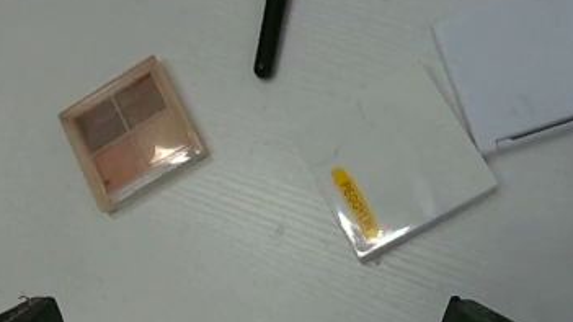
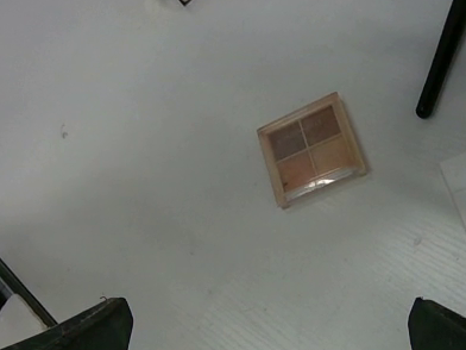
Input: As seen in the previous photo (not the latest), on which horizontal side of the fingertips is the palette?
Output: left
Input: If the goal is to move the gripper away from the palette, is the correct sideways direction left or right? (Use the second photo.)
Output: left
